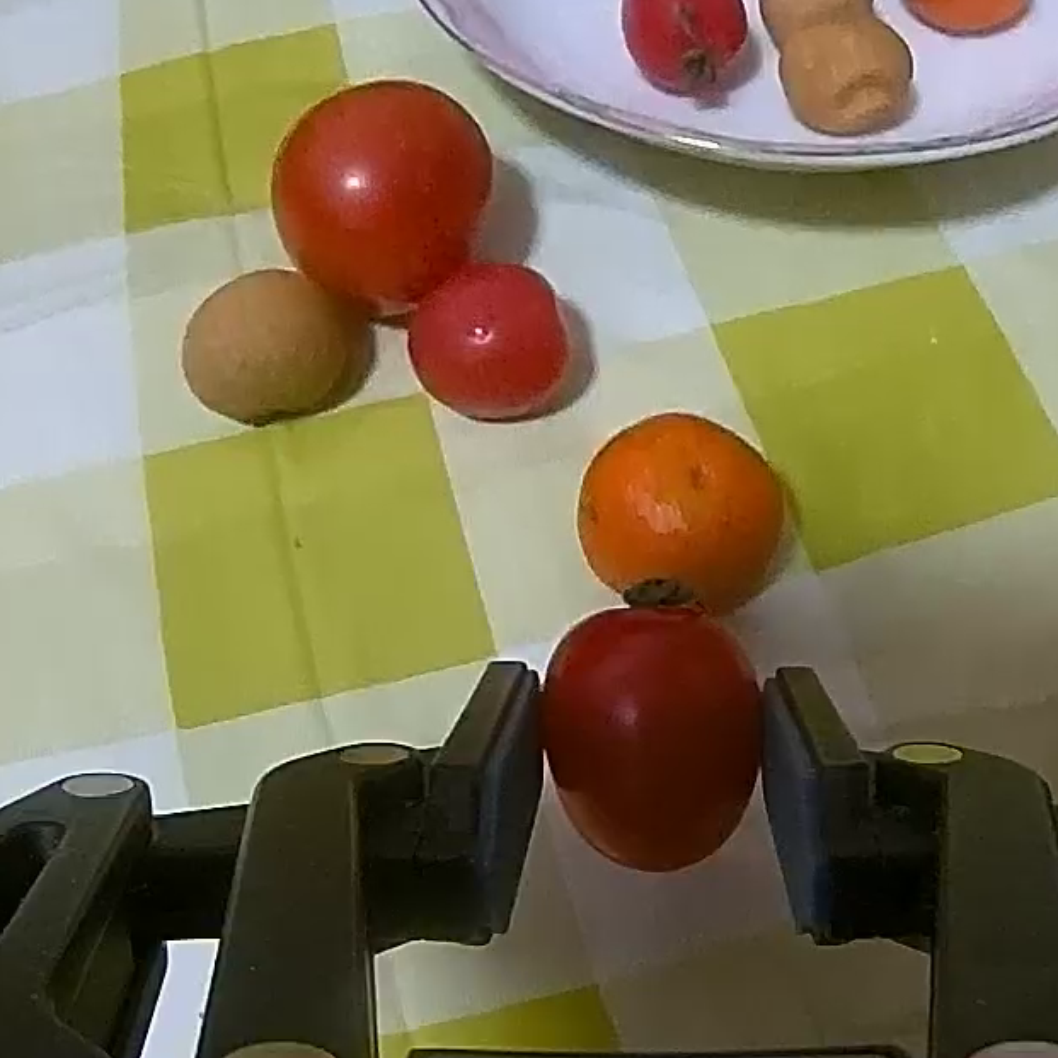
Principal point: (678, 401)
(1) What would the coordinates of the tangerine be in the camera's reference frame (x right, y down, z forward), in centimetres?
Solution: (0.2, 1.6, 19.8)
